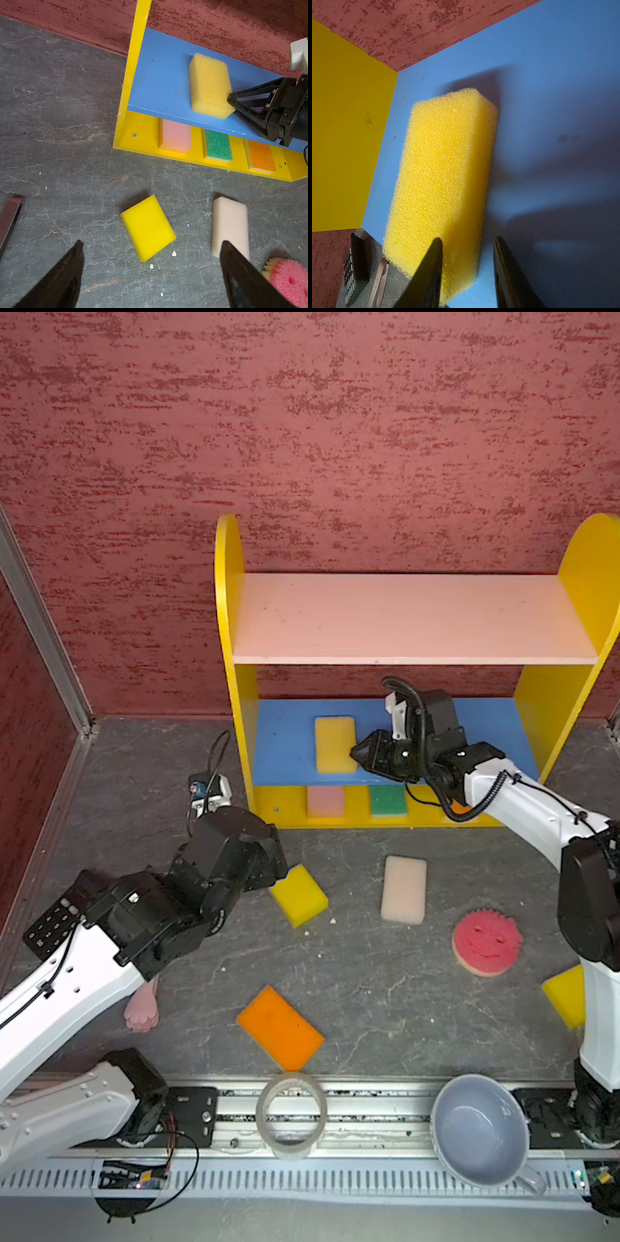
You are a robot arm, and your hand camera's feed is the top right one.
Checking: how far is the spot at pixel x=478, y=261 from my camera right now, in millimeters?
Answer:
107 millimeters
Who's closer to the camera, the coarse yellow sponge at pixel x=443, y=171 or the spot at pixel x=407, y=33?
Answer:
the coarse yellow sponge at pixel x=443, y=171
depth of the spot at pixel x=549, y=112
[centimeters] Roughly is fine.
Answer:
10 centimeters
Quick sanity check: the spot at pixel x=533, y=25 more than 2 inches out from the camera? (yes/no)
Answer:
yes
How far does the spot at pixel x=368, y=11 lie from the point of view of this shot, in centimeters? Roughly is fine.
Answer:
30 centimeters
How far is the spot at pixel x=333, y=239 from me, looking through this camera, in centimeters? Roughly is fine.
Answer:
56 centimeters
